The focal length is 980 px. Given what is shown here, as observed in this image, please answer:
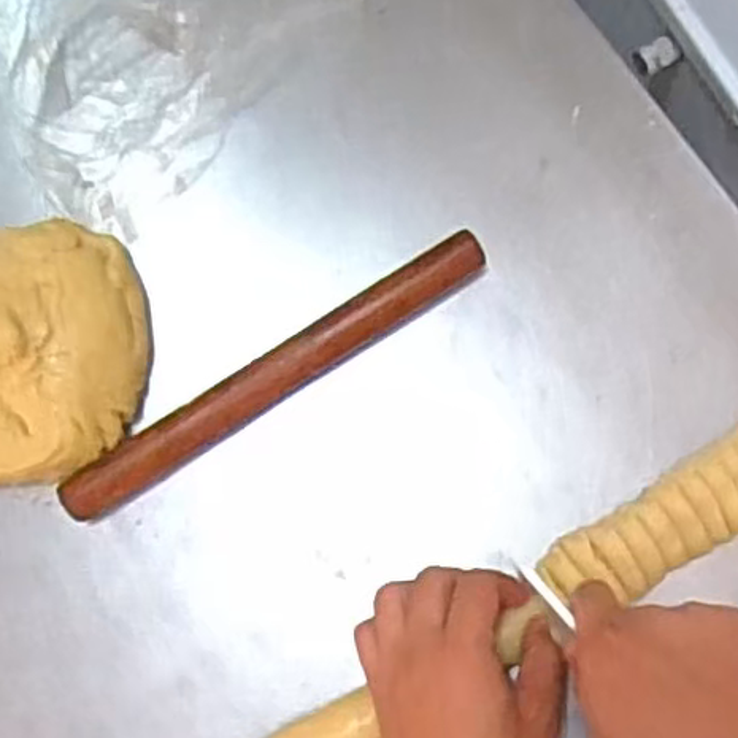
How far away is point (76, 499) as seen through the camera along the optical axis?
0.550 metres

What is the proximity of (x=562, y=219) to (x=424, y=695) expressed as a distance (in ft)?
0.954

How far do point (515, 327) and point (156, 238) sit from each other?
0.737 ft

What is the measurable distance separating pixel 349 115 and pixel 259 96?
2.21 inches

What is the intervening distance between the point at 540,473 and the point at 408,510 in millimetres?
80

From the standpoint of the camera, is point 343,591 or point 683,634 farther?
point 343,591

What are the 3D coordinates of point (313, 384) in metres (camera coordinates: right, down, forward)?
(-0.032, 0.009, 0.566)

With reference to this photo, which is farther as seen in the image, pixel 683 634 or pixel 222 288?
pixel 222 288

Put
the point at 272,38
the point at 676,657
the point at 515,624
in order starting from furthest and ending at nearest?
the point at 272,38, the point at 515,624, the point at 676,657

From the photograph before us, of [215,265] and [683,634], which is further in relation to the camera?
[215,265]

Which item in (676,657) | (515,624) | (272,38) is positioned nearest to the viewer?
(676,657)

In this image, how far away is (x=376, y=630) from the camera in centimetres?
51.3

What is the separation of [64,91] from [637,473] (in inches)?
16.42

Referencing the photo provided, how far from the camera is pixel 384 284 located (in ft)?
1.892

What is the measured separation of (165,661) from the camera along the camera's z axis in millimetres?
562

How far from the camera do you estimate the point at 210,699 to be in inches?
21.89

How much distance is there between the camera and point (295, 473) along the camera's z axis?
568mm

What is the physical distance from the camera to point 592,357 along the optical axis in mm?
577

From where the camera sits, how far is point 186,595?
567 mm

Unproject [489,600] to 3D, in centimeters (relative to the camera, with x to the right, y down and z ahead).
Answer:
(6.1, 11.8, 49.4)

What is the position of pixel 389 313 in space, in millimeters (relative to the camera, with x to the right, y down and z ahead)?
(12, -32, 570)

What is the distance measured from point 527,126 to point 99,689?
42.0cm

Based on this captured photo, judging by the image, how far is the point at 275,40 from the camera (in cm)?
60.2
